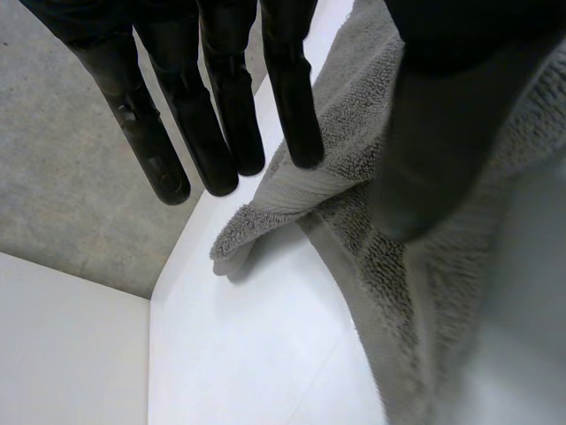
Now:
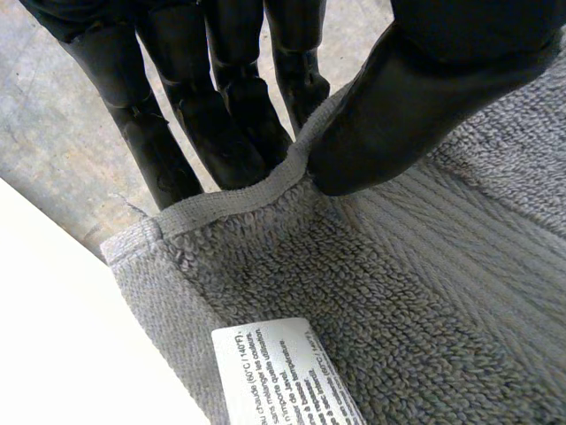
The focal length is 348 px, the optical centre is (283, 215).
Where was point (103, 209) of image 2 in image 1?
[84, 245]
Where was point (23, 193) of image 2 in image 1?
[18, 256]
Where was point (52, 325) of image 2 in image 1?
[78, 336]
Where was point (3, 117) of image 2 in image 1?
out of view
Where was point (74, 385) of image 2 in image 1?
[109, 367]
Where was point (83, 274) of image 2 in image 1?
[89, 298]
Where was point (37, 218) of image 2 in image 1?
[37, 270]
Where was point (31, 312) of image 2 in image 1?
[60, 333]
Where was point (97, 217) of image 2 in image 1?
[83, 252]
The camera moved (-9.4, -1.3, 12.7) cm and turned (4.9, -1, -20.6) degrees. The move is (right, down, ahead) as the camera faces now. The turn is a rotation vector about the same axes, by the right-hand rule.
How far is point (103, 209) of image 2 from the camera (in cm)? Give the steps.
In image 1: (84, 245)
Lens distortion: small
Corrected for the turn = (84, 245) rotated by (-4.9, 1, 20.6) degrees = (88, 203)
Disparity in x = 88 - 103 = -15 px
Pixels from centre = 88 - 283 = -195 px
Depth = (focal length × move right - pixels from centre × move ahead) / disparity = (348 × (-9.4) - (-195) × 12.7) / (-15) = (-3271.2 - (-2476.5)) / (-15) = -794.7 / (-15) = 53.0 cm
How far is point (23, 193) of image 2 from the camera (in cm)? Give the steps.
In image 1: (18, 256)
Lens distortion: small
Corrected for the turn = (18, 256) rotated by (-4.9, 1, 20.6) degrees = (24, 191)
Disparity in y = 191 - 193 = -2 px, too small to triangulate
Depth by eye ≈ 49.3 cm
